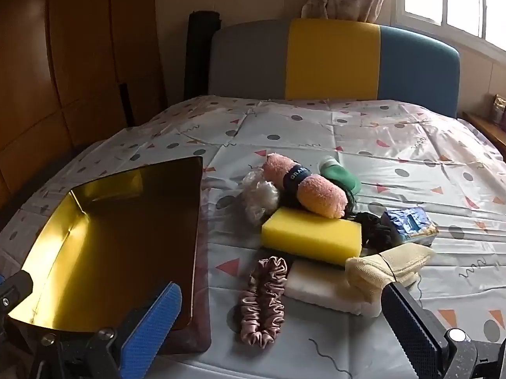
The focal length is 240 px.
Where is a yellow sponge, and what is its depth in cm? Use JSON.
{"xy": [292, 231], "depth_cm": 24.0}
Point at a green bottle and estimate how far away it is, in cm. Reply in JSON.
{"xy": [331, 169], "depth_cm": 35.9}
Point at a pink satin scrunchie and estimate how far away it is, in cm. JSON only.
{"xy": [261, 307], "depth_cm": 20.3}
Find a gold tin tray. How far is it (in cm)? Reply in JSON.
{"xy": [121, 236], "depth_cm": 29.0}
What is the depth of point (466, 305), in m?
0.206
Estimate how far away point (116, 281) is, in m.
0.232
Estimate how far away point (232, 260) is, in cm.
26.3
